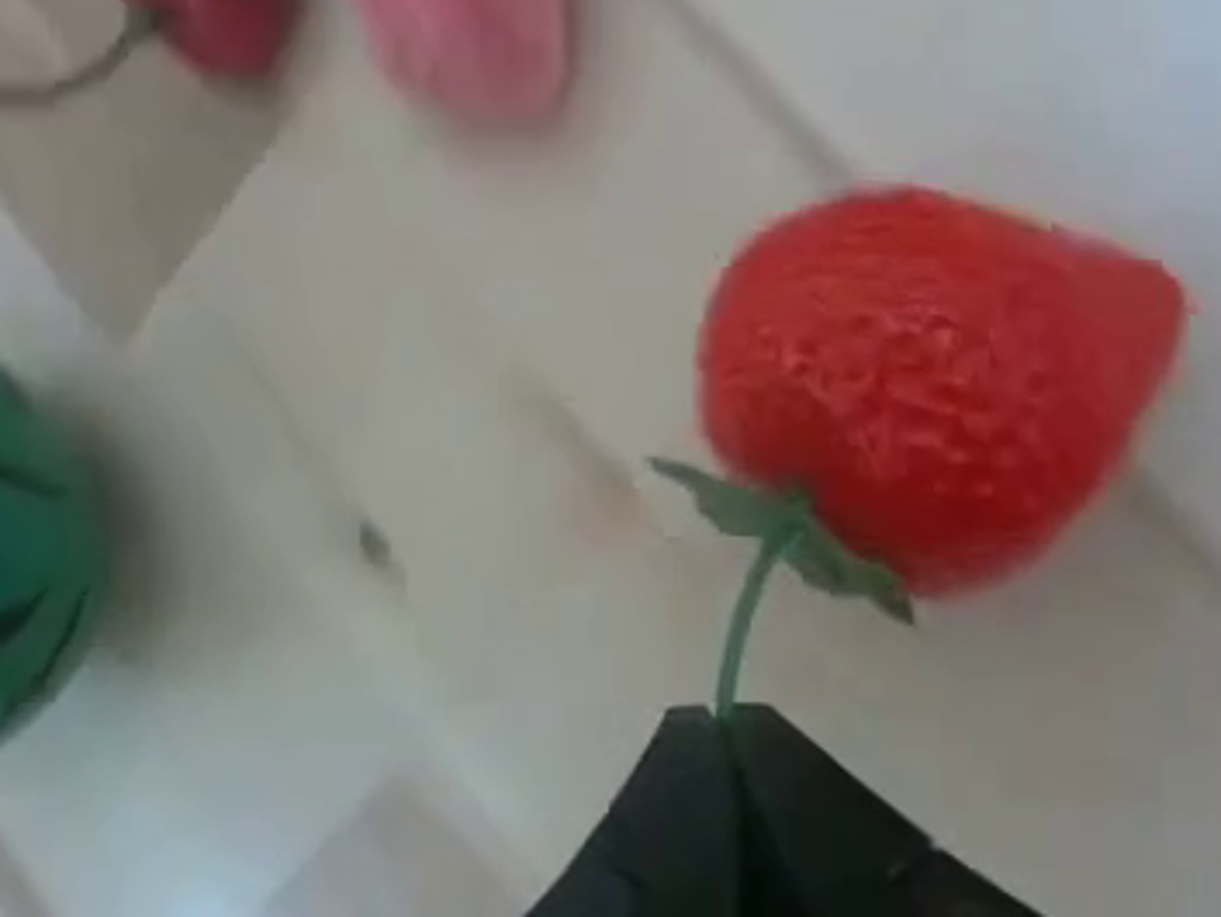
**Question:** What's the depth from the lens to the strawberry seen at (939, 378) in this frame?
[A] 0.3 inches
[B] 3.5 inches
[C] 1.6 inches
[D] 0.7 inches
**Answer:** B

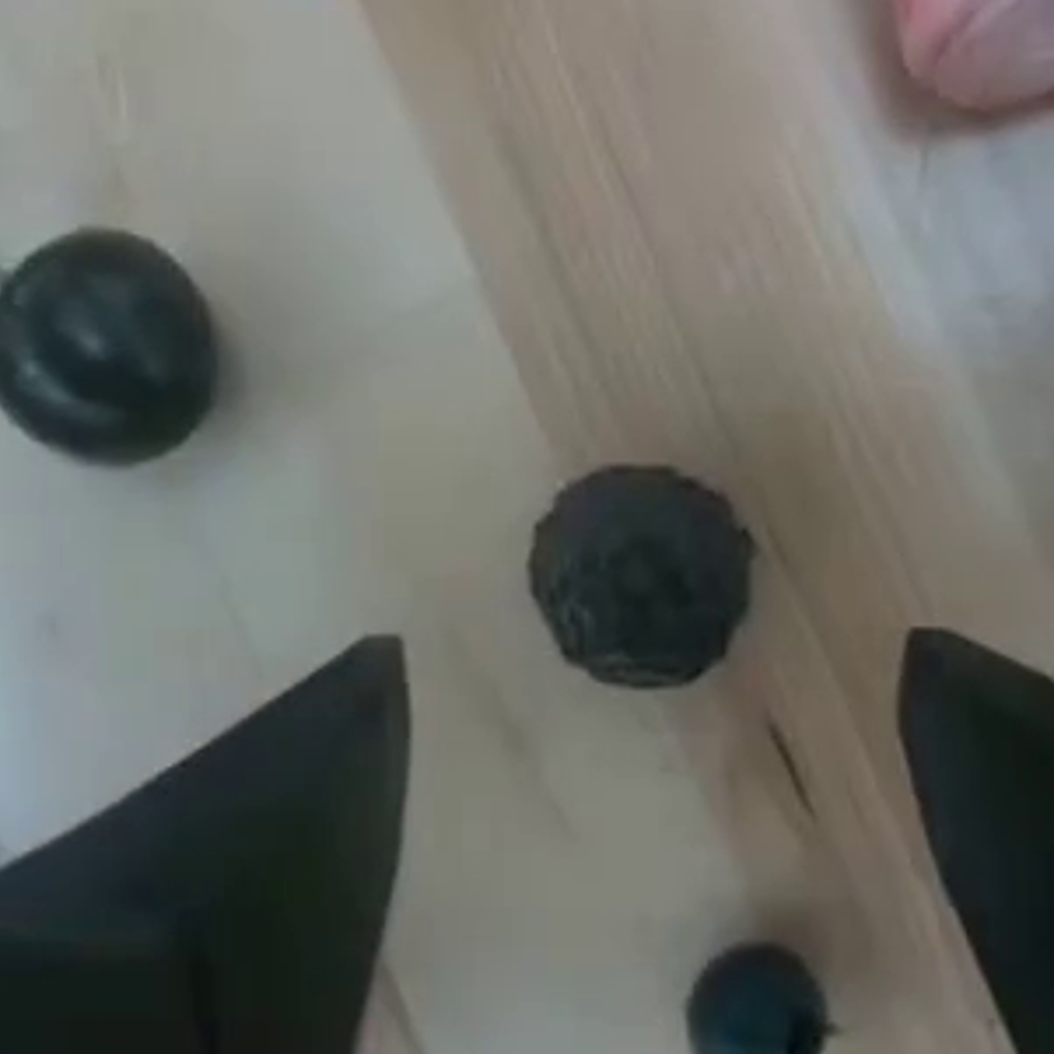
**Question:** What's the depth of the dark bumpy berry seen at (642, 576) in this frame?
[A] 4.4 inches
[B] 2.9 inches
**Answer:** A

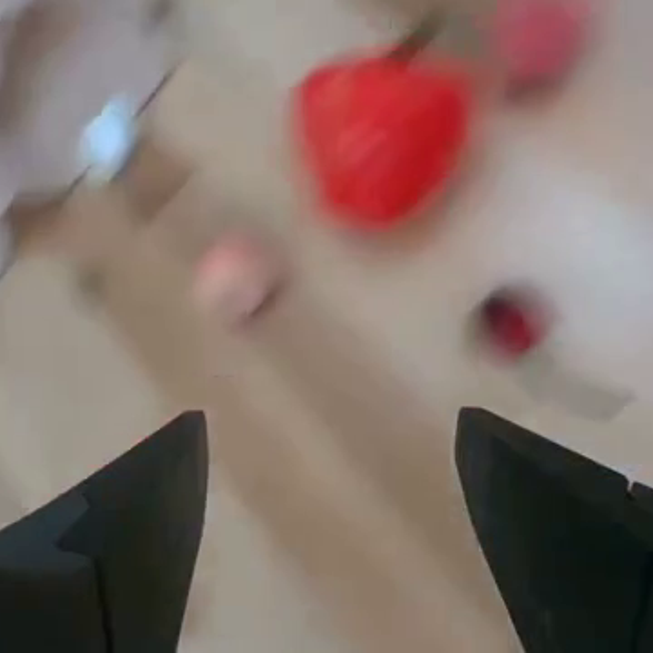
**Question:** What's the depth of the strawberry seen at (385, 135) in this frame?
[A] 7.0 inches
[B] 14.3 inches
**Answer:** A

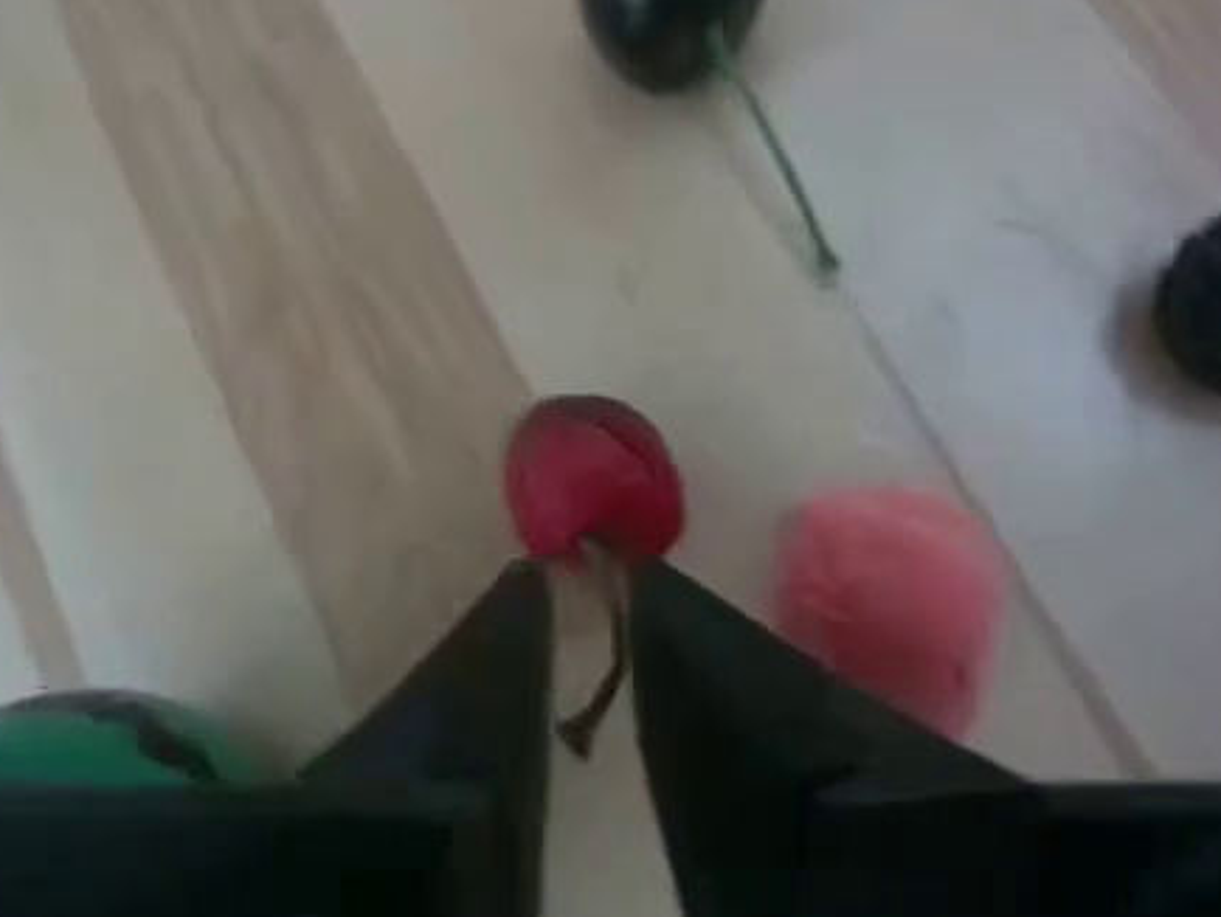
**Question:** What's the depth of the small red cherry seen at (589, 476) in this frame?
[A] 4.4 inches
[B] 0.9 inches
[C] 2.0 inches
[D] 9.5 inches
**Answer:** A

